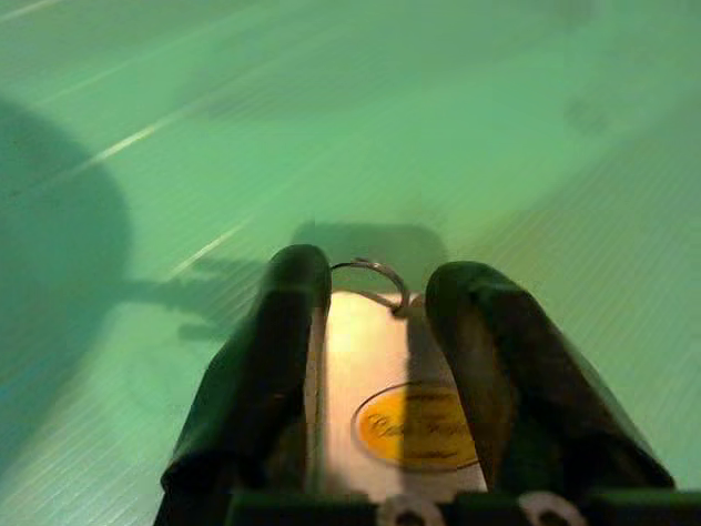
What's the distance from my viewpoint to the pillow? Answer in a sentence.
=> I can't find the pillow in this picture.
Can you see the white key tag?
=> Yes
